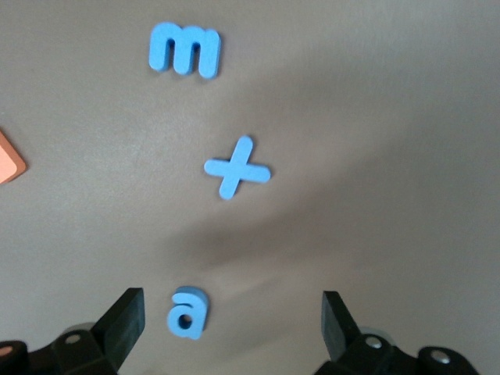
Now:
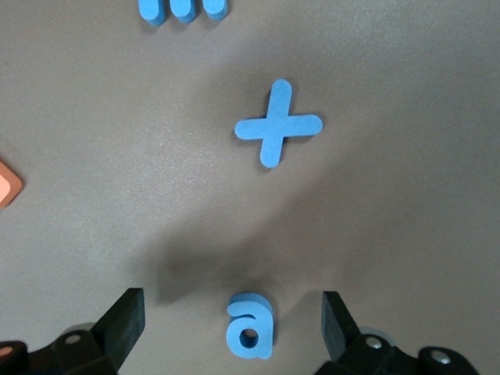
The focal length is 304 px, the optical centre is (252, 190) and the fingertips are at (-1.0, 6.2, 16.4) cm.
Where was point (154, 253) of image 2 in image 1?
[123, 243]
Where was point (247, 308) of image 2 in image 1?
[187, 299]
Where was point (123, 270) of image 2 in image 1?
[97, 251]
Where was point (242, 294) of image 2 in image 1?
[186, 287]
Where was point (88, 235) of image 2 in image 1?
[73, 218]
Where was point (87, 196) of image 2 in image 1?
[78, 188]
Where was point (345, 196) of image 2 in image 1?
[279, 231]
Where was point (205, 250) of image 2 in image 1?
[164, 249]
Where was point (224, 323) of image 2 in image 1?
[168, 307]
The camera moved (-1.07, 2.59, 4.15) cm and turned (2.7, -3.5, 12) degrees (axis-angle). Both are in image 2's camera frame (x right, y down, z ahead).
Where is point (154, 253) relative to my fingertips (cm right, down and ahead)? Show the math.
In image 1: (123, 243)
Lens distortion: small
Corrected for the turn = (123, 243) rotated by (-2.7, 3.5, -12) degrees = (158, 280)
Shift in y = 280 - 253 = 27 px
Pixels from centre = 280 - 190 = 90 px
Depth = (focal length * move down - pixels from centre * move ahead) / shift = (304 * 2.59 - 90 * 4.15) / 27 = (787.36 - 373.5) / 27 = 413.86 / 27 = 15.3 cm
Right of the camera = (x - centre x) * depth / focal length = (154 - 252) * 15.3 / 304 = -4.9 cm
Down from the camera = (y - centre y) * depth / focal length = (253 - 190) * 15.3 / 304 = 3.2 cm
Offset = (right, down, depth) - fingertips = (-4.9, 3.2, 15.3) - (-1.0, 6.2, 16.4) = (-3.9, -3.0, -1.1) cm
Between the fingers? no
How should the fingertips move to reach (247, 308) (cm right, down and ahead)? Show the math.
In image 1: (187, 299)
Lens distortion: small
Corrected for the turn = (187, 299) rotated by (-2.7, 3.5, -12) degrees = (231, 324)
Shift in x = 231 - 247 = -16 px
Pixels from centre = 231 - 252 = -21 px
Depth = (focal length * move right - pixels from centre * move ahead) / shift = (304 * (-1.07) - (-21) * 4.15) / (-16) = (-325.28 - (-87.15)) / (-16) = -238.13 / (-16) = 14.9 cm
Right of the camera = (x - centre x) * depth / focal length = (247 - 252) * 14.9 / 304 = -0.2 cm
Down from the camera = (y - centre y) * depth / focal length = (308 - 190) * 14.9 / 304 = 5.8 cm
Offset = (right, down, depth) - fingertips = (-0.2, 5.8, 14.9) - (-1.0, 6.2, 16.4) = (0.8, -0.4, -1.5) cm
Between the fingers? yes
